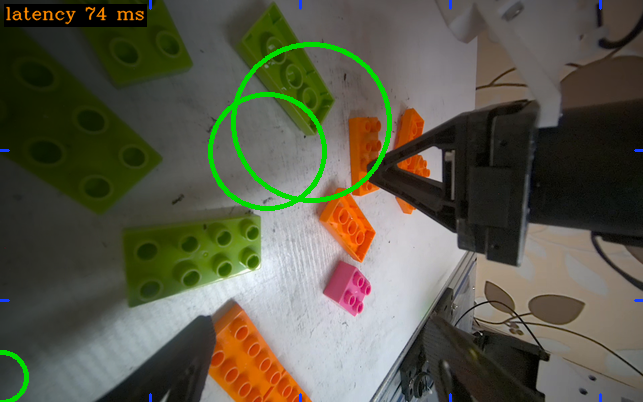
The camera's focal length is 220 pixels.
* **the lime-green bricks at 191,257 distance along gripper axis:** 0.024 metres
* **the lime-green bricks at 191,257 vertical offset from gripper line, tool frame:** up 0.015 metres
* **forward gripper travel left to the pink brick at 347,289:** 0.072 metres
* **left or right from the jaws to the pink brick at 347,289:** right
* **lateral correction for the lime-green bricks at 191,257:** left
